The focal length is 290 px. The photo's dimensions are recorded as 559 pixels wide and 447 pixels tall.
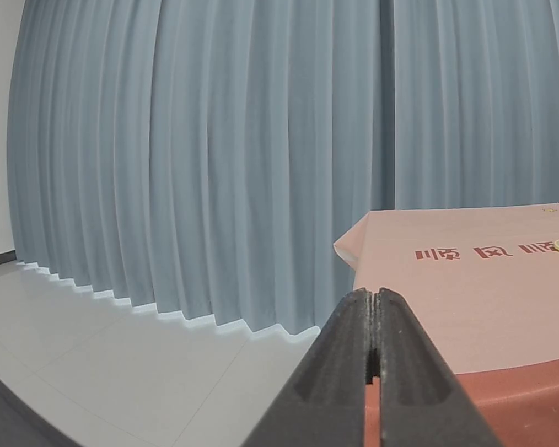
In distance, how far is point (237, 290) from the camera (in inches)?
60.17

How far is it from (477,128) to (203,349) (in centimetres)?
159.4

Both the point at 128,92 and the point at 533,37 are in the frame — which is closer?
the point at 533,37

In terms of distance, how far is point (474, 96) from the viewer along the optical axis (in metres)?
0.900

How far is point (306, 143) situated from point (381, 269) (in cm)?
92.7

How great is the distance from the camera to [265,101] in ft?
4.031

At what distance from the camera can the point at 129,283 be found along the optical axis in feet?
5.692

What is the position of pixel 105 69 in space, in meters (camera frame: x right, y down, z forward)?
(-1.083, -0.813, 1.474)

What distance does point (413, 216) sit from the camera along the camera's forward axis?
609mm

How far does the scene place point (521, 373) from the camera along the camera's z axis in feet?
0.483

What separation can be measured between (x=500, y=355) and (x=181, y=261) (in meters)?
1.526

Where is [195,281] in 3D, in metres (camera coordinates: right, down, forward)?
(-0.439, 0.311, 1.567)

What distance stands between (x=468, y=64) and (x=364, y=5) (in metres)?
0.529

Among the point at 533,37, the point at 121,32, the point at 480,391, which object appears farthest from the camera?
the point at 121,32

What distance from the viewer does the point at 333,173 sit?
3.817ft

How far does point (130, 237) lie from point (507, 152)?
1.957 m

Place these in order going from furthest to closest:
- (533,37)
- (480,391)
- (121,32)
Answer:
(121,32), (533,37), (480,391)

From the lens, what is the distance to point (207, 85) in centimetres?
126.9

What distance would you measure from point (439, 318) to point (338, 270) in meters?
1.025

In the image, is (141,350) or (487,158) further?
(141,350)

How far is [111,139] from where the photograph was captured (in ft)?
5.072

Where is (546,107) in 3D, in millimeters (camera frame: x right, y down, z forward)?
(1107, -438, 786)

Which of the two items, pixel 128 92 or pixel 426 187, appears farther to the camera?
pixel 128 92
